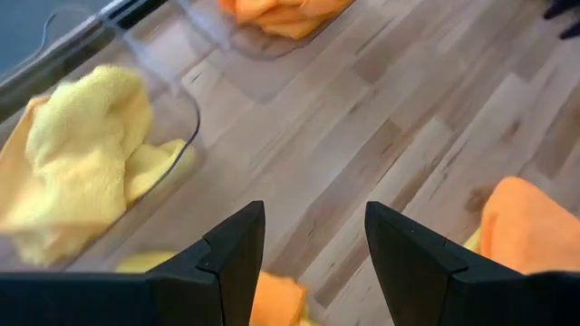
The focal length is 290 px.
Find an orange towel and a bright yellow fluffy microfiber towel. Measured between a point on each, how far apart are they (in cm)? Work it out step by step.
Orange towel: at (530, 230), depth ~ 32.0 cm
Bright yellow fluffy microfiber towel: at (82, 166), depth ~ 27.0 cm
Offset in the image plane ~ 46.3 cm
Depth offset = 32.0 - 27.0 = 5.0 cm
Distance = sqrt(offset in the image plane**2 + depth offset**2) = sqrt(46.3**2 + 5.0**2) = 46.6 cm
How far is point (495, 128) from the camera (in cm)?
40.4
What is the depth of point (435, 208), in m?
0.366
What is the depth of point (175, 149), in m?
0.309
